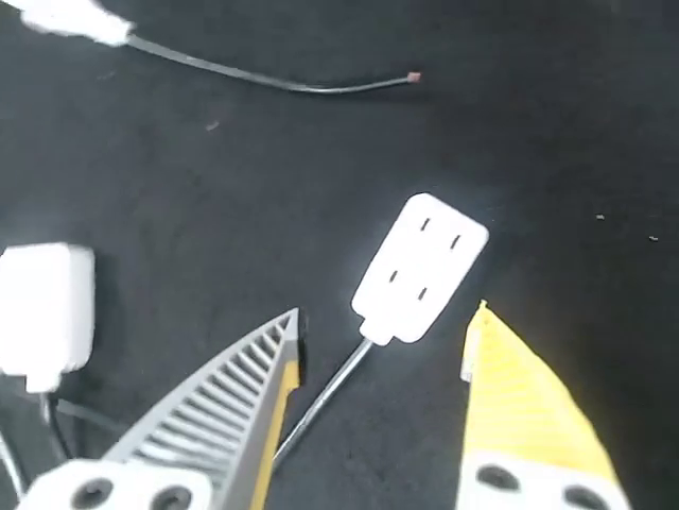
[request] Please report the distance between the lens and the four-slot socket seen at (419, 267).
[reply] 0.178 m
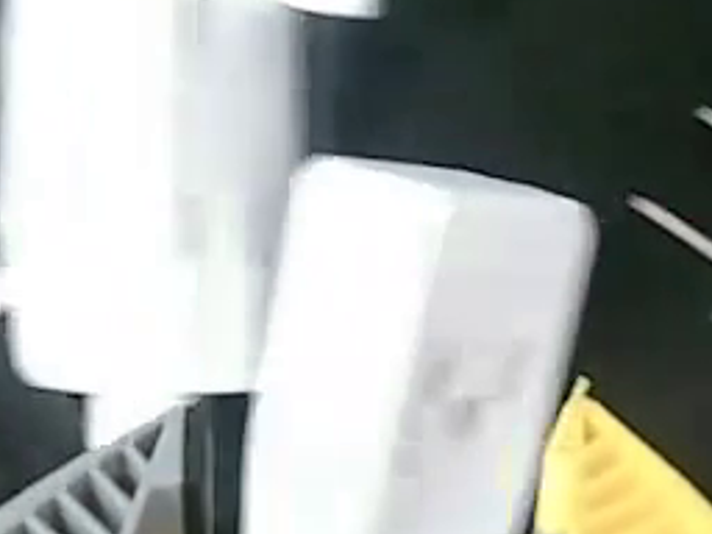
[request] Please report the distance between the lens and point (518, 368).
[reply] 0.122 m
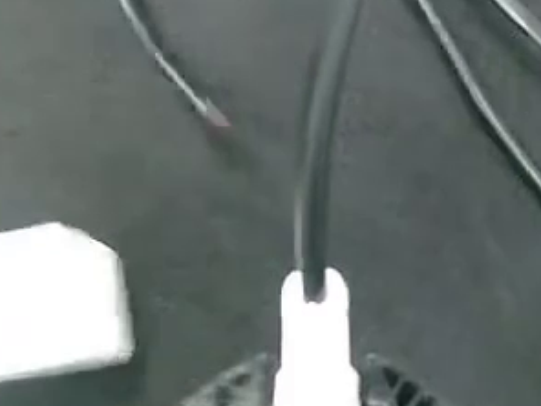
[request] Please report the distance between the lens and point (498, 154).
[reply] 0.208 m
